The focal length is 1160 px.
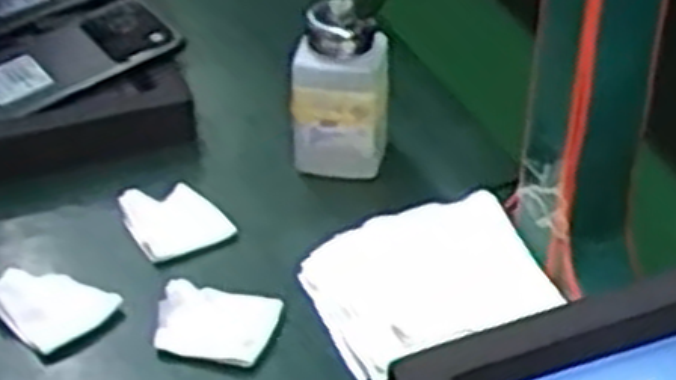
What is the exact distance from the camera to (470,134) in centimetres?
74.1

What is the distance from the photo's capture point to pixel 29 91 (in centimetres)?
71.2

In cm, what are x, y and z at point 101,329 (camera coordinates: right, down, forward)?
(-11.9, 7.1, 60.0)

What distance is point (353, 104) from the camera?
0.665 m

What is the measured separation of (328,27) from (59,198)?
0.182 m

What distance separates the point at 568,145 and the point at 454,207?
8.7cm

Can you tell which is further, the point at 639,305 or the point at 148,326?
the point at 148,326

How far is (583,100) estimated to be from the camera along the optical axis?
569 mm

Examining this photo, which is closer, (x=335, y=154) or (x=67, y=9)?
(x=335, y=154)

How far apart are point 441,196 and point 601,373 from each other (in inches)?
7.93

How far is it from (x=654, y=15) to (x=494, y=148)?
201 millimetres

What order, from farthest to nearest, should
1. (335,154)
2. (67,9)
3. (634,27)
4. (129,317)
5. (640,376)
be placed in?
(67,9) → (335,154) → (129,317) → (634,27) → (640,376)

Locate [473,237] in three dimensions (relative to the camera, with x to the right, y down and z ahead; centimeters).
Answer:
(7.5, 2.6, 64.4)

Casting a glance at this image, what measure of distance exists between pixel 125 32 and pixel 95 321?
0.218 meters

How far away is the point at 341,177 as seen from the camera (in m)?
0.700

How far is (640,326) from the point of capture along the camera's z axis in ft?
1.582

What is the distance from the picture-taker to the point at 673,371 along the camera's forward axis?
0.473 m

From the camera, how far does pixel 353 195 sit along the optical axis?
0.678 meters

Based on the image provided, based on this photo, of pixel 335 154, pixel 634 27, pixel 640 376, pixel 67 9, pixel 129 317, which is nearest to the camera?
pixel 640 376

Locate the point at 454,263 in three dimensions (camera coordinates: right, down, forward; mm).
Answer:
(65, 41, 639)

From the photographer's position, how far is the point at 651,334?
1.588 ft

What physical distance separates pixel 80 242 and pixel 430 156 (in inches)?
8.70
